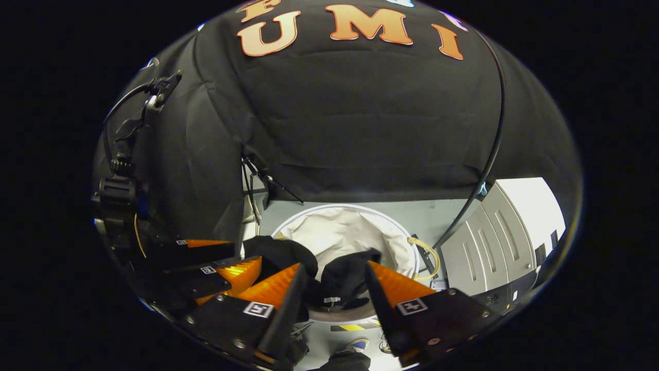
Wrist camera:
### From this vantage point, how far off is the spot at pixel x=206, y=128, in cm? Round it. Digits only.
65

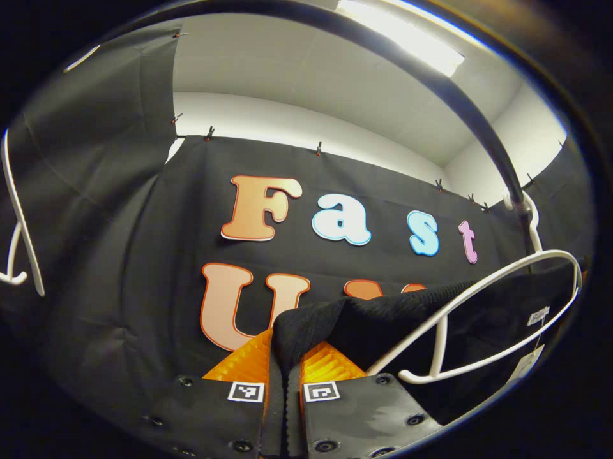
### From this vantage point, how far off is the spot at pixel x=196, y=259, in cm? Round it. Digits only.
59

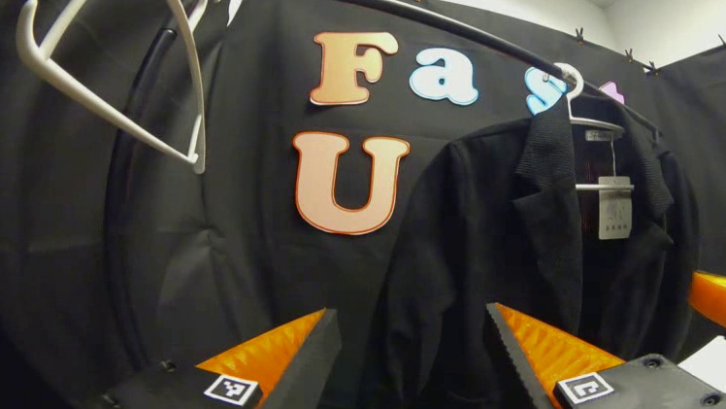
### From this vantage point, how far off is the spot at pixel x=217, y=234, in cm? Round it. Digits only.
84

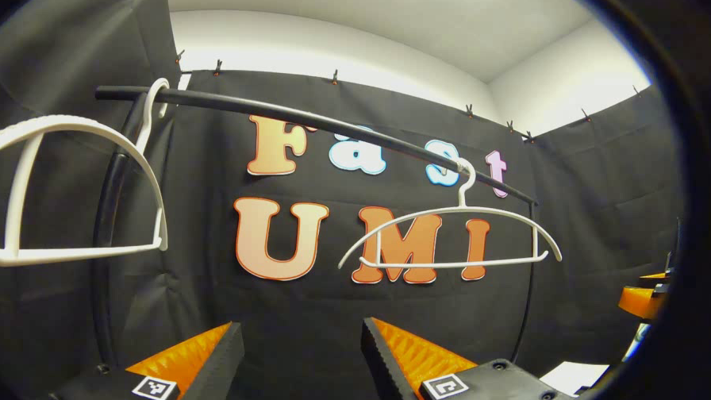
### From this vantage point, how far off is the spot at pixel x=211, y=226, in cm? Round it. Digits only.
79

